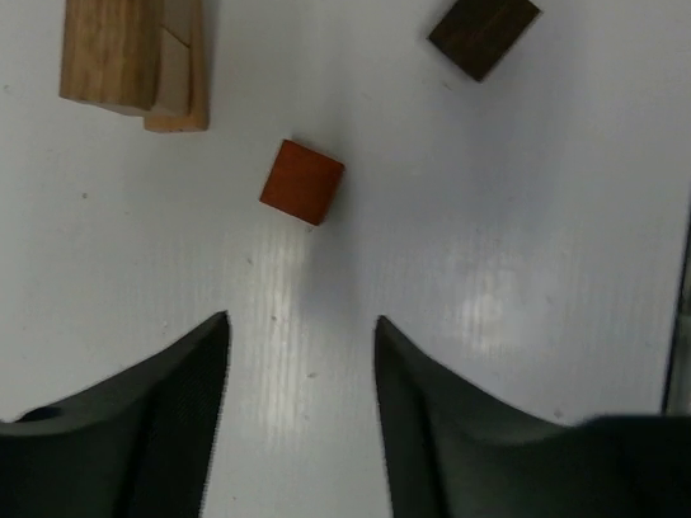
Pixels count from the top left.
Input: How far is the dark block seen at (x=490, y=15) located from the reddish-brown block seen at (x=304, y=177) (cm)? Tell me briefly.
Output: Somewhere around 9.9 centimeters.
Input: I'm about to grab the reddish-brown block seen at (x=304, y=177). How wide is it (cm)? Tell me briefly.
Output: Probably around 2.9 centimeters.
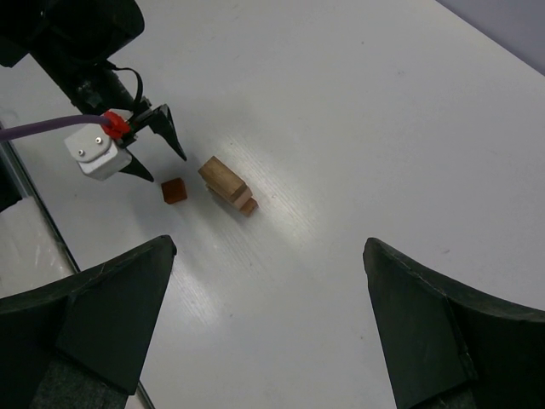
Input: I'm about to grab the block seen at (x=174, y=193). How wide is it (cm)? Tell me briefly.
Output: Probably around 3.3 centimeters.
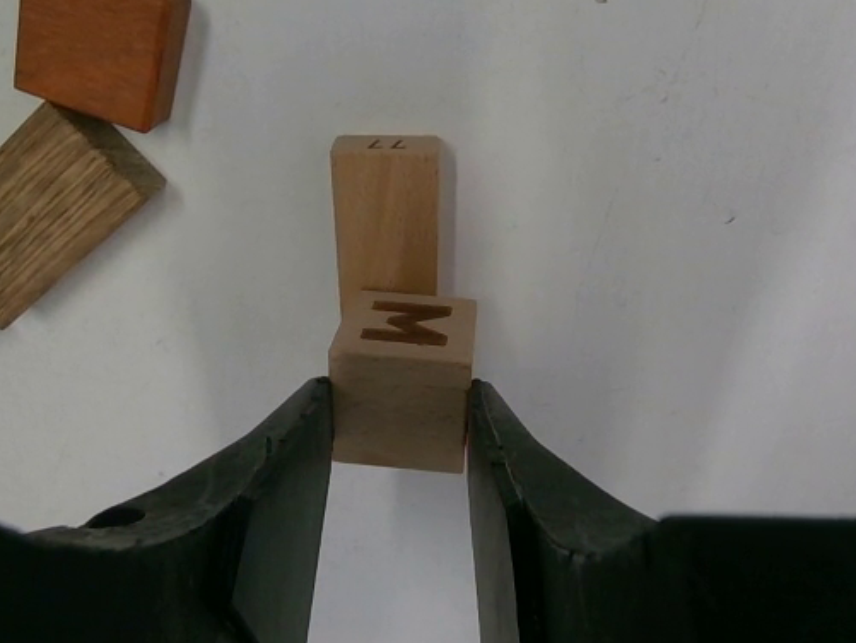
Input: I'm about to grab the grainy tan block seen at (x=404, y=348). How wide is it (cm)? Tell me briefly.
Output: Probably around 2.9 centimeters.
